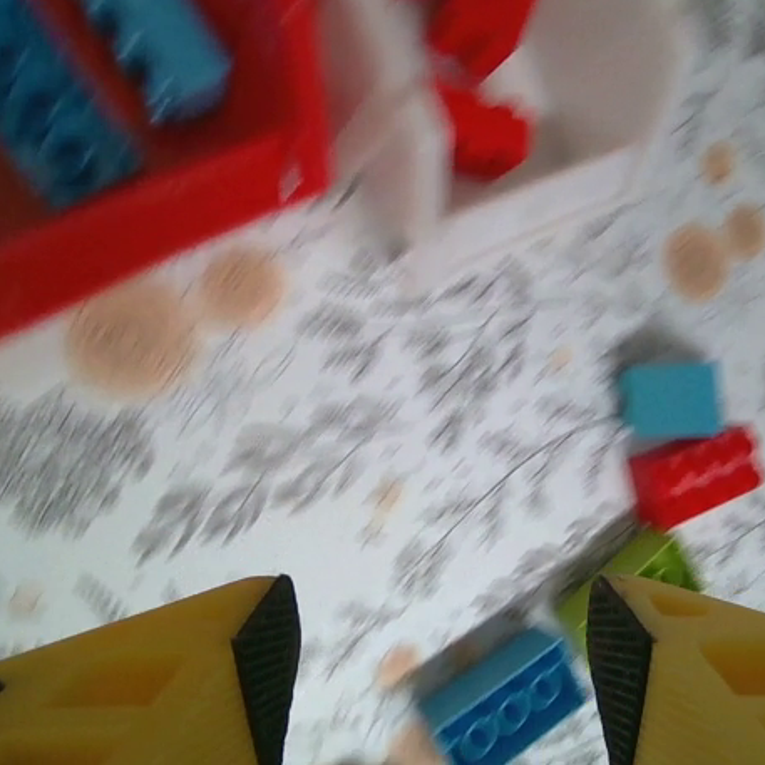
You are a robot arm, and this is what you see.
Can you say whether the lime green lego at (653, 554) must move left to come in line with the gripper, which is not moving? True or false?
True
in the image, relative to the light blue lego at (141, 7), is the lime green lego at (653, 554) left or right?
right
